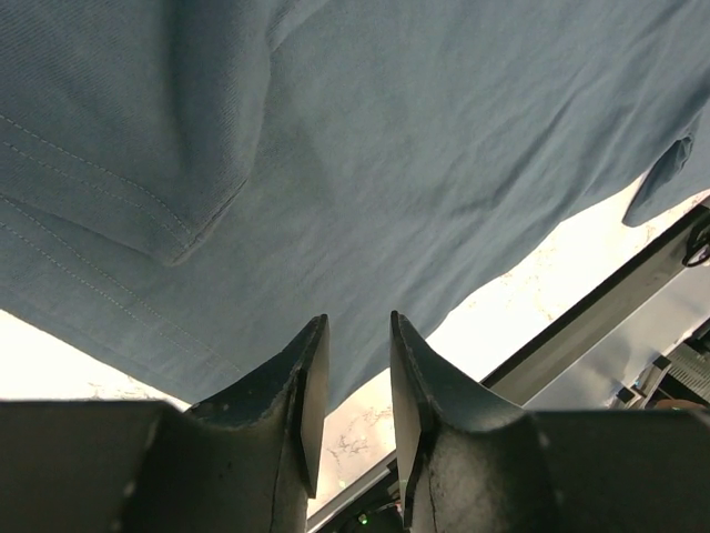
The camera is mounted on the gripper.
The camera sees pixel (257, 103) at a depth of 13.1 cm.
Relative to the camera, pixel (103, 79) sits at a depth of 12.1 cm.
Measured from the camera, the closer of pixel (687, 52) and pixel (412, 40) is pixel (412, 40).
